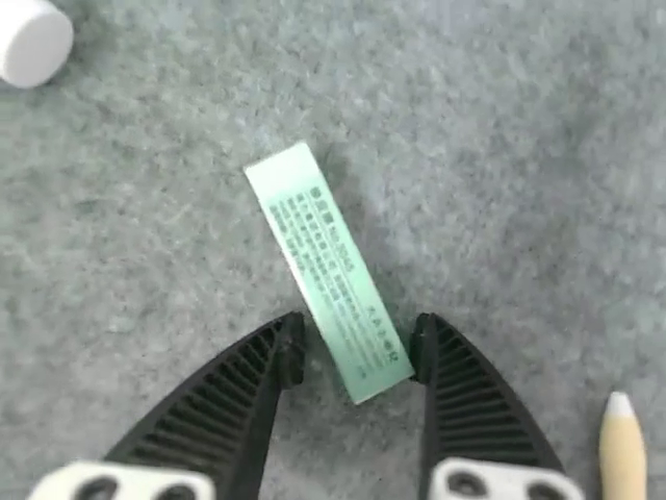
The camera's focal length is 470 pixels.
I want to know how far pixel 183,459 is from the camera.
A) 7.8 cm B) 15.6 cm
A
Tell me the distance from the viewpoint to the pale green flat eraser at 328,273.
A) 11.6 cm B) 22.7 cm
A
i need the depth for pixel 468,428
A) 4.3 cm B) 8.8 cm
B
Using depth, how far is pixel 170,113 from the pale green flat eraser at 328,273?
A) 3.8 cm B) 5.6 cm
B
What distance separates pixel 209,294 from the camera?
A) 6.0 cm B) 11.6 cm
B
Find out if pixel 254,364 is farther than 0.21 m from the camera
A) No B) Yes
A
